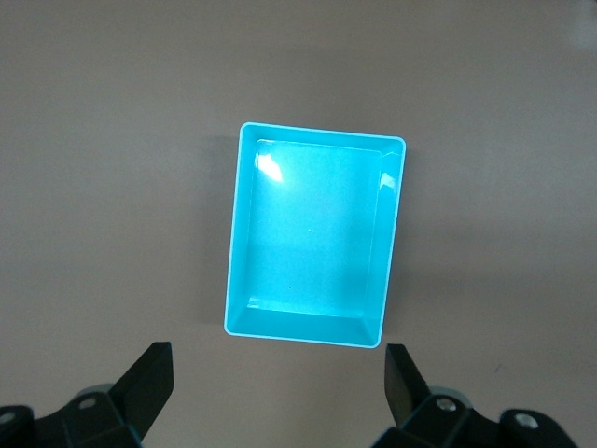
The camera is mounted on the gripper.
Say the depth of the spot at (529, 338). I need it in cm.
66.5cm.

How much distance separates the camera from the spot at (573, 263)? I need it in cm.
65.0cm.

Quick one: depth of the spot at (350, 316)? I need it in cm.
65.7cm.

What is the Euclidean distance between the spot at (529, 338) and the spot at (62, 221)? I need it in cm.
87.2cm.

